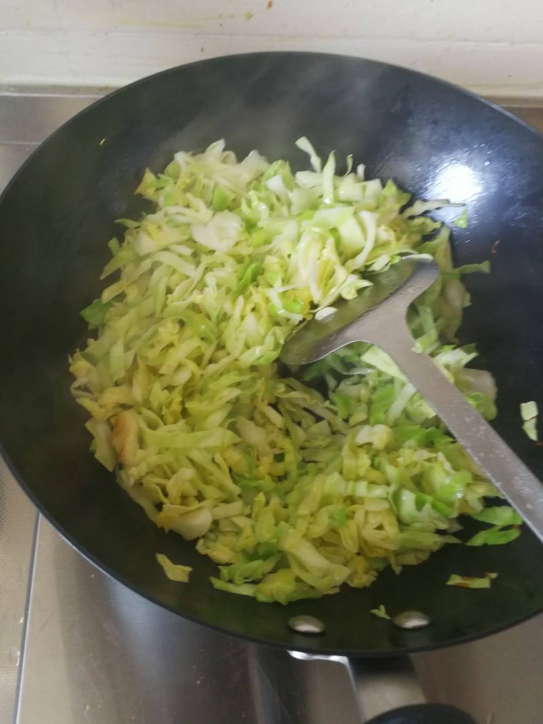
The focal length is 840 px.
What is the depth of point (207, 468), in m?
0.41
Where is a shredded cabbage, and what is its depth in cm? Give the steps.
Position in the image: (258, 417)
Opposite edges: (190, 153), (360, 587)
Span in the image = sqrt((360 - 190)**2 + (587 - 153)**2) = 466 px
Real span ~ 24.0 cm
Depth = focal length * real span / span in the image = 840 * 24.0 / 466 = 43.3 cm
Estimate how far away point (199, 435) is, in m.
0.41
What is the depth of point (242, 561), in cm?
38.6
